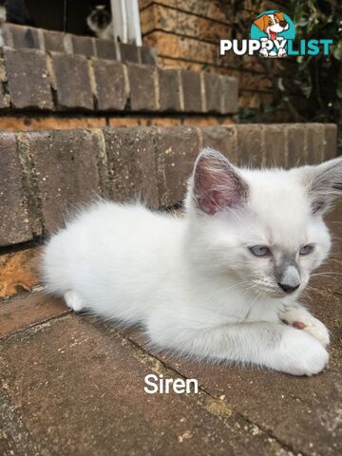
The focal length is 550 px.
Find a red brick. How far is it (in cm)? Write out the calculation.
Position in the image: (28, 79)
Edges: (18, 50), (38, 108)
Size in pixels = sqrt((38 - 18)^2 + (108 - 50)^2) = 61 px
Actual size: about 11.0 cm
Distance from the camera = focal length * actual size / size in pixels = 550 * 11.0 / 61 = 99.2 cm
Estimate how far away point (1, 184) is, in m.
0.857
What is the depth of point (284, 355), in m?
0.692
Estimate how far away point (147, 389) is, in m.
0.682
